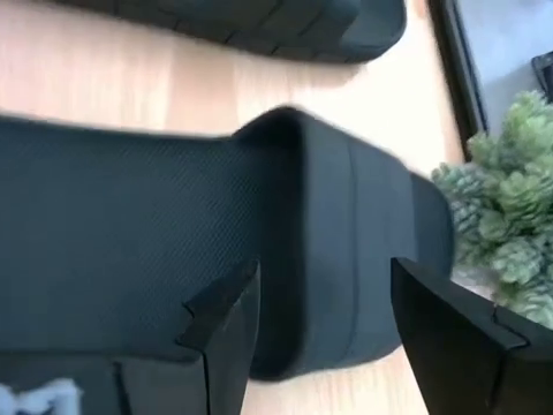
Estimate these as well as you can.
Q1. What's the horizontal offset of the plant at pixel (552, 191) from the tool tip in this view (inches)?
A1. 4.7 in right

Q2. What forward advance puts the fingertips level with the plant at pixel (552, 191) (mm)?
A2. 81 mm

